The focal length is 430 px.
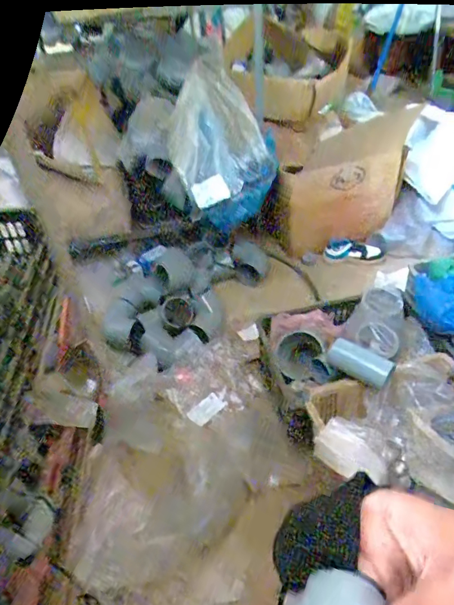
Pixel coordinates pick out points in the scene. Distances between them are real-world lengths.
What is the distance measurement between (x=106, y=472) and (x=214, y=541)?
0.279 m

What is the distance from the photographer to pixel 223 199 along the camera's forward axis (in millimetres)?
1391

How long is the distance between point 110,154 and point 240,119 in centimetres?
49.5

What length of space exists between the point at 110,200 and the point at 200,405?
0.750 meters

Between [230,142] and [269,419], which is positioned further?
[230,142]

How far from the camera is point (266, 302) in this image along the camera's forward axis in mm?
1552

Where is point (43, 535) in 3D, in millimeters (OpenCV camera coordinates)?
(-355, 451, 837)

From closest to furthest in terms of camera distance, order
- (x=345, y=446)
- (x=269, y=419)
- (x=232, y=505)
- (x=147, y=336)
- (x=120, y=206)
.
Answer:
(x=345, y=446), (x=232, y=505), (x=269, y=419), (x=147, y=336), (x=120, y=206)

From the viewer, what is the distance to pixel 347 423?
84.6cm

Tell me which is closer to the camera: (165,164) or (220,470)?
(220,470)

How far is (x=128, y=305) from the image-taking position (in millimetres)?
1465

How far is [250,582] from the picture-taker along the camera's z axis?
2.864 ft

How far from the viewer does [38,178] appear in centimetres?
140.3

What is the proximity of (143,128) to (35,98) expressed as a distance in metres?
0.362

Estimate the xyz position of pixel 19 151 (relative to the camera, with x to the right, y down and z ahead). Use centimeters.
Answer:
(-64.6, -47.1, 135.5)

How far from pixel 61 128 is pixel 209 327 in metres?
0.846

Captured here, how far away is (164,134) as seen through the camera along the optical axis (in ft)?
4.338

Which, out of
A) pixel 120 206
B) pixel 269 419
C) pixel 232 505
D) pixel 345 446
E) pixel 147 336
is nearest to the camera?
pixel 345 446

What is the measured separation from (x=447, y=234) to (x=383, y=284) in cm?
59.1

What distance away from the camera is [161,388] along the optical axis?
3.777 ft

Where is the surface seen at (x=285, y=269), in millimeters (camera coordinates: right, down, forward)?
(207, -116, 1524)

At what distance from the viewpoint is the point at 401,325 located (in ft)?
3.640

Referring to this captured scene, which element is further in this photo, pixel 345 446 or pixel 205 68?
pixel 205 68
